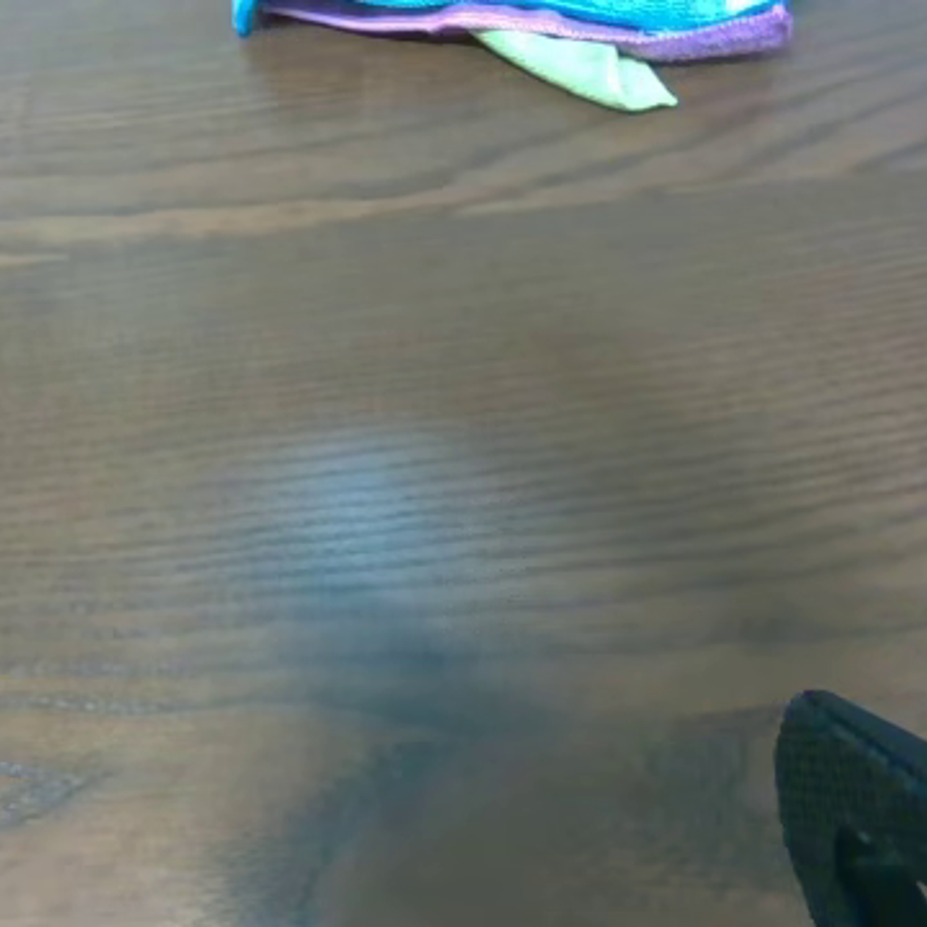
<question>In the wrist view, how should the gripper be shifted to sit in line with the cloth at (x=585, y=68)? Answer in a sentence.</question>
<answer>Centering the claw on the cloth at (x=585, y=68) means moving it 87 millimetres right and 76 millimetres up.</answer>
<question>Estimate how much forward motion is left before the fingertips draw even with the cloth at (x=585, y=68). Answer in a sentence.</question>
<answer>Projected onto the approach axis, the distance from the fingertips to the cloth at (x=585, y=68) comes to 282 millimetres.</answer>
